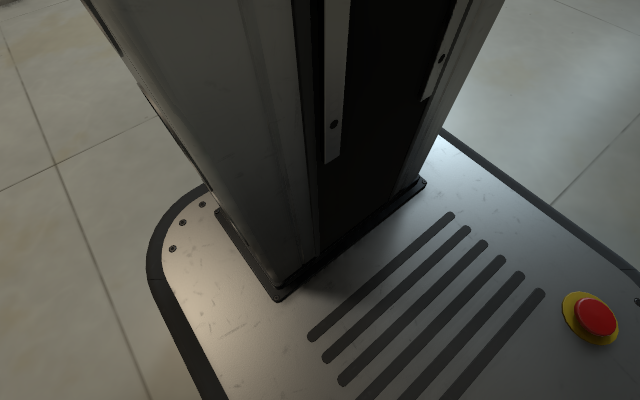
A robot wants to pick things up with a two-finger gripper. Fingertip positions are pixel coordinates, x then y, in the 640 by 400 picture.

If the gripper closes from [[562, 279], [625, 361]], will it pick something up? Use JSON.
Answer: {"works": true}

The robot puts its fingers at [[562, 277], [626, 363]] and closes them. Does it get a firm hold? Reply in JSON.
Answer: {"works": true}

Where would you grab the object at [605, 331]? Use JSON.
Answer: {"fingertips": [[574, 285], [613, 351]]}

